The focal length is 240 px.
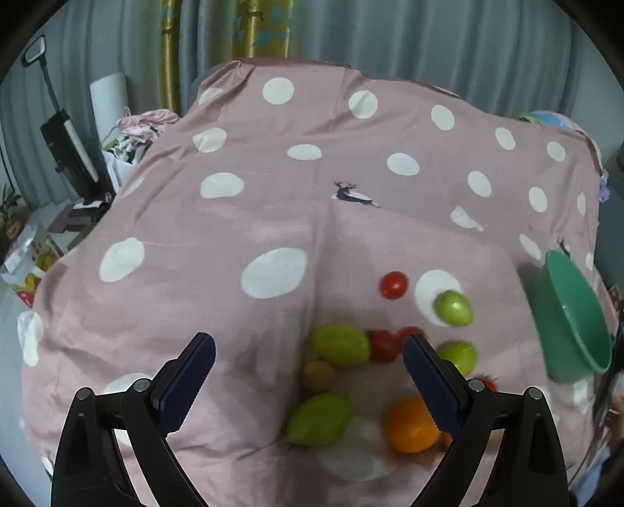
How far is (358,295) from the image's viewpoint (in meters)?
0.236

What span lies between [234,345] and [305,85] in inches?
20.51

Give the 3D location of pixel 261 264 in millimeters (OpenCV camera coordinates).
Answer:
(-48, -1, 238)

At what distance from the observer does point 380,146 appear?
45.3cm

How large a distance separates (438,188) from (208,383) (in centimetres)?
48.0

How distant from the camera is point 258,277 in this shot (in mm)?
224

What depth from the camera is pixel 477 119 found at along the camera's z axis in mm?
419

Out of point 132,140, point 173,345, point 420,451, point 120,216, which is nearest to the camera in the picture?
point 420,451

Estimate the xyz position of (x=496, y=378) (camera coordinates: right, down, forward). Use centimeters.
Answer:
(19.3, 11.6, 17.0)

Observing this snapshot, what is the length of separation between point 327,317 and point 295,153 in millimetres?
354

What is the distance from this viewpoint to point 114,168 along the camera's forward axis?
41.0 cm

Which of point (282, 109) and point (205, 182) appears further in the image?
point (282, 109)

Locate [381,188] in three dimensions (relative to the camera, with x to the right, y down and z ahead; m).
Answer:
(0.123, -0.134, 0.384)

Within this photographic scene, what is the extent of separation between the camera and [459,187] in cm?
41.9

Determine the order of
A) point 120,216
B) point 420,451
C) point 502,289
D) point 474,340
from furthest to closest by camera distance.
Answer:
point 120,216
point 502,289
point 474,340
point 420,451

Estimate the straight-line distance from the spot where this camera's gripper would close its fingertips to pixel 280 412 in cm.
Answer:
6.6

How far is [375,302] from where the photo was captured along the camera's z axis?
23.4 cm

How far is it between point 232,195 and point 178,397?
0.303 m

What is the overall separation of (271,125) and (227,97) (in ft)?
0.411

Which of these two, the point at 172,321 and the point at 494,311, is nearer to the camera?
the point at 172,321

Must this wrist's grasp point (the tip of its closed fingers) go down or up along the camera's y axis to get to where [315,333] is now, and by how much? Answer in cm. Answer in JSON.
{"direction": "down", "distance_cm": 2.0}

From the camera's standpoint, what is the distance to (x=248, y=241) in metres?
0.265

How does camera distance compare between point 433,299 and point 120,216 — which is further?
point 120,216

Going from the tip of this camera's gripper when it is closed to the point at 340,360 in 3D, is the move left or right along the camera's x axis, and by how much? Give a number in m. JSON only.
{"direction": "right", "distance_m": 0.024}

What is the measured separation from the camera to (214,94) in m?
0.399

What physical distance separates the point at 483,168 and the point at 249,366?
0.616 m

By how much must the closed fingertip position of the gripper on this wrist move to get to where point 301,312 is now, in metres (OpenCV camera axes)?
(-0.006, 0.003, 0.059)
